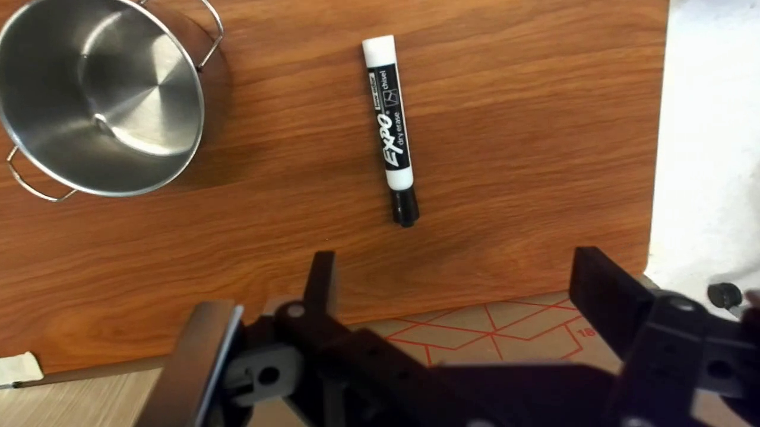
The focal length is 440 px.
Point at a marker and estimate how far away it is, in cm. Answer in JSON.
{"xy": [378, 46], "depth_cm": 24.5}
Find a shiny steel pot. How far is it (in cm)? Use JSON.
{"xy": [107, 99], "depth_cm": 26.3}
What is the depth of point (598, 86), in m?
0.275
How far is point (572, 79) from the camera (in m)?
0.272
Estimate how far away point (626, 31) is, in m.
0.263
